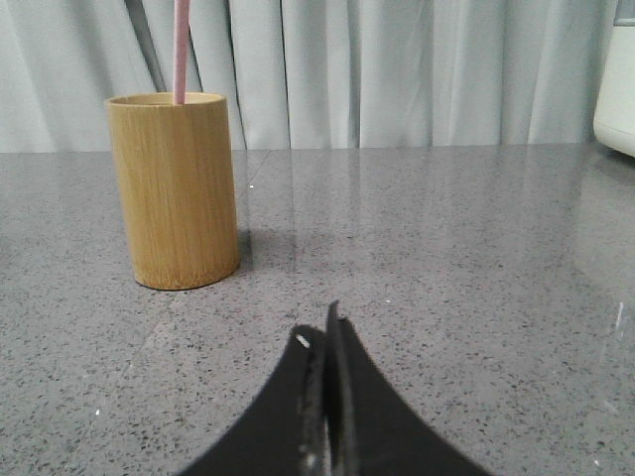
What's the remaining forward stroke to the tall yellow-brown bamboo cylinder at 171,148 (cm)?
21.3 cm.

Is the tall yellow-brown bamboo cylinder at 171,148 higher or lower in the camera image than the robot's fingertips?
Higher.

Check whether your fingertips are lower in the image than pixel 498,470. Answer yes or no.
No.

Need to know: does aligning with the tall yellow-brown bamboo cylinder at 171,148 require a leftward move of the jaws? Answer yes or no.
yes

